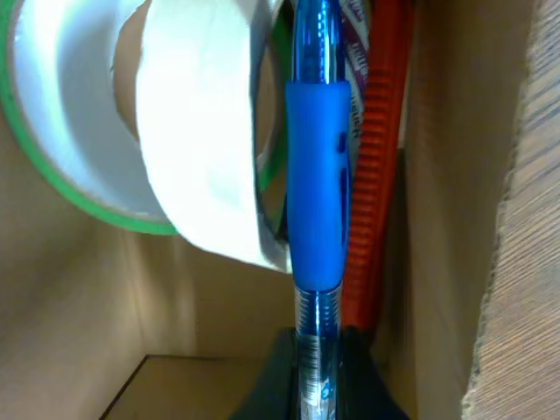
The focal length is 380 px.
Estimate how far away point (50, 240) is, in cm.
13.7
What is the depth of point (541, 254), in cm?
17.3
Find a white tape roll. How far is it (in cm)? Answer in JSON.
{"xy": [205, 35], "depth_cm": 7.9}
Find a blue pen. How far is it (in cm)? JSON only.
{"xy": [319, 92], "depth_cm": 6.7}
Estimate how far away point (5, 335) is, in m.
0.120
